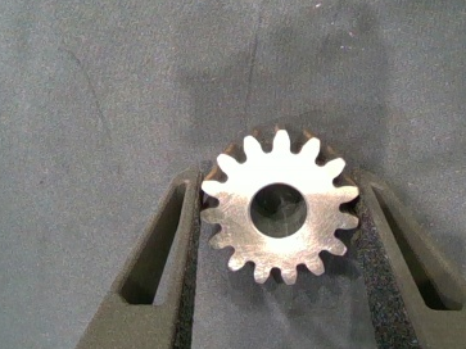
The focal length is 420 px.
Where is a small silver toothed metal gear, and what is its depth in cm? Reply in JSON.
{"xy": [281, 239], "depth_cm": 11.7}
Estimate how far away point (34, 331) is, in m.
0.152
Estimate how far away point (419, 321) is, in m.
0.074
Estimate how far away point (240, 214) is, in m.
0.115
